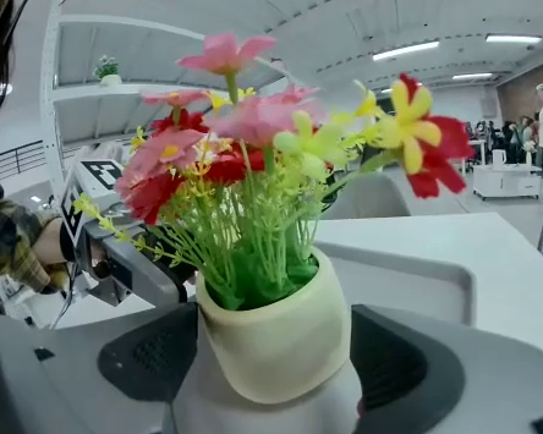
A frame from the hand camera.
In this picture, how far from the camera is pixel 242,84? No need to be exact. 1.73 metres
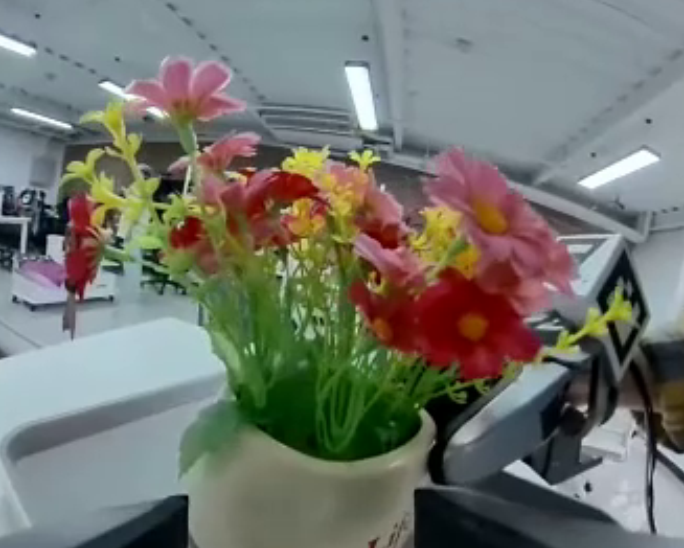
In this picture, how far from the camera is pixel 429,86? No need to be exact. 3.20 metres
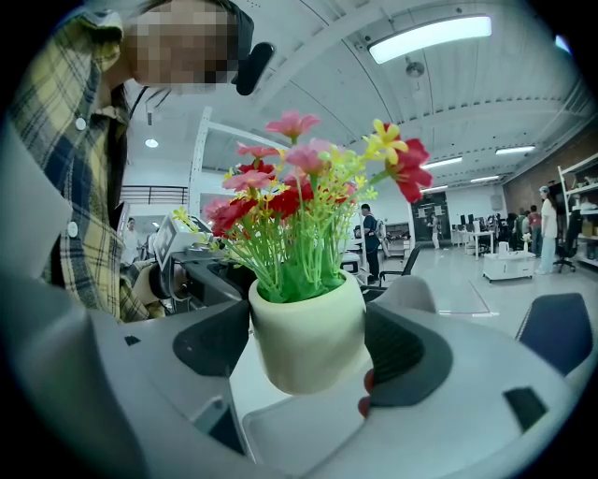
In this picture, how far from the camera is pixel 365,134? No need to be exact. 2.59 metres
